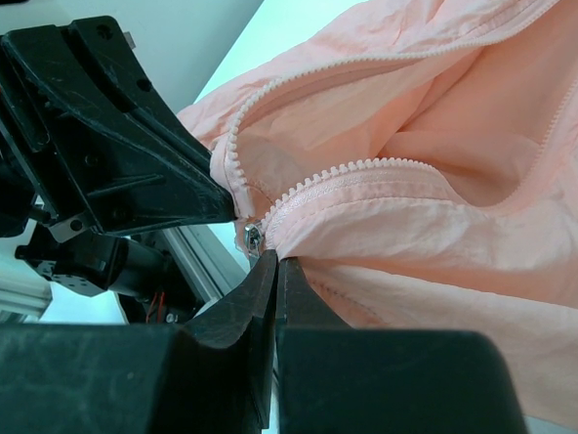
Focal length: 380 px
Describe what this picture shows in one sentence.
Black robotic grippers are at work beside the zipper of a pale pink fabric item, with a small metal slider near their tips, over a light surface.
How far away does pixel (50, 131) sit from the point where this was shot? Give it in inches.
About 7.0 in
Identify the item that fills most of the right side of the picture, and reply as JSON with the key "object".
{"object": "pale pink fabric item with a zipper"}
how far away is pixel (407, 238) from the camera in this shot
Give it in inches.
About 5.7 in
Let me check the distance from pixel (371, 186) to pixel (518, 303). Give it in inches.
About 2.8 in
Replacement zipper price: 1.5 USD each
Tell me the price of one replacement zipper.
One replacement zipper costs 1.5 USD.
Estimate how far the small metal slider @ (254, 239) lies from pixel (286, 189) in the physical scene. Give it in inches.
About 1.2 in
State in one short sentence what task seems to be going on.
A robot seems to be working the zipper on a piece of pink clothing or fabric.
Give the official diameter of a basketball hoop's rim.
18 inches (about 46 cm)
